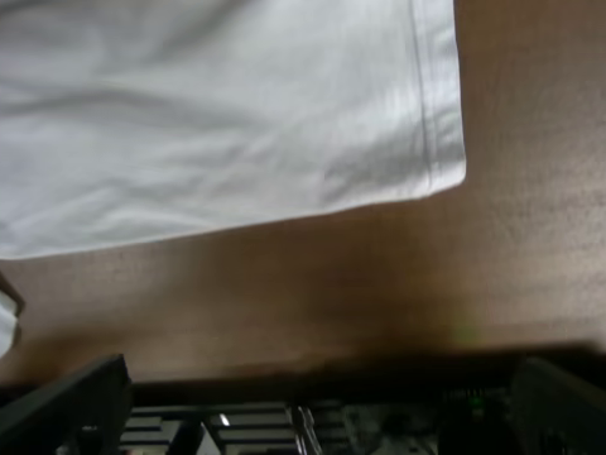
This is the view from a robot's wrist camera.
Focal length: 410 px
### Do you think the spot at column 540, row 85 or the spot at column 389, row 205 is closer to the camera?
The spot at column 540, row 85

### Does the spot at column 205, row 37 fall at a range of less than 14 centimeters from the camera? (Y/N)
N

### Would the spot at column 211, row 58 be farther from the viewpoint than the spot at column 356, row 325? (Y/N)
N

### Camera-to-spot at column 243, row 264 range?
30.2 centimeters

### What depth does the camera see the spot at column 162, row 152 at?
27.1 centimeters

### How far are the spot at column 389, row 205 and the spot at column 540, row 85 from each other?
10.5 centimeters

